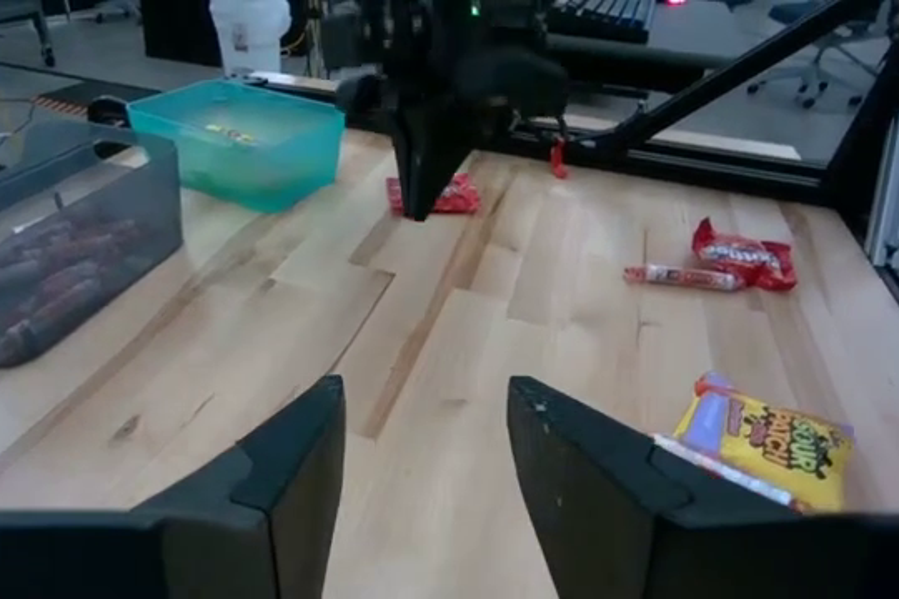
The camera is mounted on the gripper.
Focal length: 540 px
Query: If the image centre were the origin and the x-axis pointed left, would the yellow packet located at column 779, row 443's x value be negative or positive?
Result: negative
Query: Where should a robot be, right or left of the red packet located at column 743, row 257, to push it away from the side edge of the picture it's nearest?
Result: right
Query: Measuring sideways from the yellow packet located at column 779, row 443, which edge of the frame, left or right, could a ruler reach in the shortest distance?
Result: right
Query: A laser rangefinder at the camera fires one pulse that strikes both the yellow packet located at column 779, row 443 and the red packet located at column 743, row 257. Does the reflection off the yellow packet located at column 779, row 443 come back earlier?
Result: yes
